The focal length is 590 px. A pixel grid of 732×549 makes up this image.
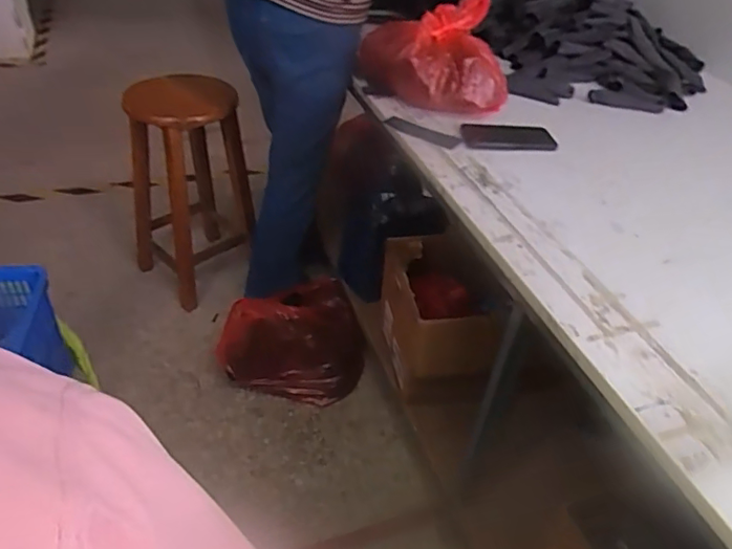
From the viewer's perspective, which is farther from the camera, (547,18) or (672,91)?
(547,18)

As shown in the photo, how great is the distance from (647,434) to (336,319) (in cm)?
106.3

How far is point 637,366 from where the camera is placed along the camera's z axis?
65.8cm

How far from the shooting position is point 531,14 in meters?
1.43

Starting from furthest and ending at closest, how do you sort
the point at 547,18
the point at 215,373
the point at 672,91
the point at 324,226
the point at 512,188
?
the point at 324,226
the point at 215,373
the point at 547,18
the point at 672,91
the point at 512,188

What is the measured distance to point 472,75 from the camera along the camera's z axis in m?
1.11

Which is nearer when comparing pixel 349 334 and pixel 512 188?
pixel 512 188

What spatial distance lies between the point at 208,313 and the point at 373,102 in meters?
0.91

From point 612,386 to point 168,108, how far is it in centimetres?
127.6

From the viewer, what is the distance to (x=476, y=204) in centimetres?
90.7

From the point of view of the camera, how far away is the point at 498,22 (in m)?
1.50

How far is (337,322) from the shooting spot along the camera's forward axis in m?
1.58

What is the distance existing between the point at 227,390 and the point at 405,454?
0.51 meters

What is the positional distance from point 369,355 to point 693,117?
0.94 m

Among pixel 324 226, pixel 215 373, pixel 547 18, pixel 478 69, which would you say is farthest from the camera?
pixel 324 226

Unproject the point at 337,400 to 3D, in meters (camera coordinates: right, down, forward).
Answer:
(-0.076, 0.334, 1.549)

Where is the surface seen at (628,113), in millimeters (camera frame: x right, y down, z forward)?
(558, -342, 1247)

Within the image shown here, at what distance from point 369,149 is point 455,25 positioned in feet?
2.17

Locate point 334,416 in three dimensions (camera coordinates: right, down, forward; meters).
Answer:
(-0.085, 0.376, 1.554)

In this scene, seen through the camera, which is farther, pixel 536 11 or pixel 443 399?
pixel 536 11

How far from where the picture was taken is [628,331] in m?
0.70

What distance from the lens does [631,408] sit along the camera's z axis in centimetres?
61.0

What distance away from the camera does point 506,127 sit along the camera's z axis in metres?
1.10
